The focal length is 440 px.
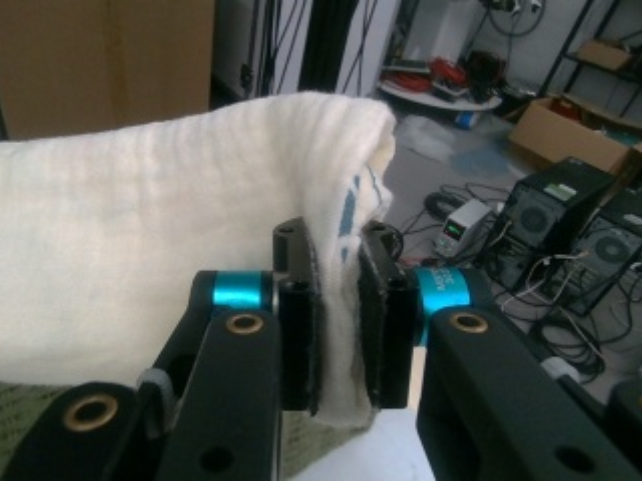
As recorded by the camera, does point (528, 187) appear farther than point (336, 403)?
Yes

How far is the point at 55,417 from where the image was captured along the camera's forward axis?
0.047 m

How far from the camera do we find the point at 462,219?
5.082 ft

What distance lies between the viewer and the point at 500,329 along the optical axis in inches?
2.75

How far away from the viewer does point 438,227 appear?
177.6 cm

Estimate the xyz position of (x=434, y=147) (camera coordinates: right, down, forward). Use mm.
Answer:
(598, -498, 2379)

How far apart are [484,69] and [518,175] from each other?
0.973m

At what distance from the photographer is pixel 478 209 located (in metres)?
1.608

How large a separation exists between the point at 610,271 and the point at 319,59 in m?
1.084

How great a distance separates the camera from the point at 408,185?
79.60 inches

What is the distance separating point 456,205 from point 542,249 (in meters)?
0.546

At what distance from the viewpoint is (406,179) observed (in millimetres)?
2061

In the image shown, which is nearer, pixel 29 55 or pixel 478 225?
pixel 29 55

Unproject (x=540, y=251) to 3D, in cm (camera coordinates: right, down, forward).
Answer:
(68.4, 3.4, 142.3)

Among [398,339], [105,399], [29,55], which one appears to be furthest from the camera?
[29,55]

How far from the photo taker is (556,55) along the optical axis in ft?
9.032

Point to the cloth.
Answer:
[91, 271]

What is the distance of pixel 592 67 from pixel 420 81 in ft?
3.105
